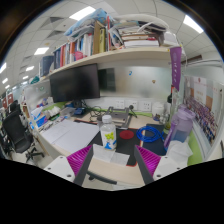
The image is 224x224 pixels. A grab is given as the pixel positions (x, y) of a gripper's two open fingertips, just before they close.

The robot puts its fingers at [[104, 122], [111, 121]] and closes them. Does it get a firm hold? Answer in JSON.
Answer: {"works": false, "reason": "too_narrow"}

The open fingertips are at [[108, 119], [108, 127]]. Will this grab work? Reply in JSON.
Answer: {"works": true}

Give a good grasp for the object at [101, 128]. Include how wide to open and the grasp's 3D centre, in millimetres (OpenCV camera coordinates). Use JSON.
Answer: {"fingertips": [[98, 124], [116, 124]], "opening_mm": 74, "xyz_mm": [-22, 52, 354]}

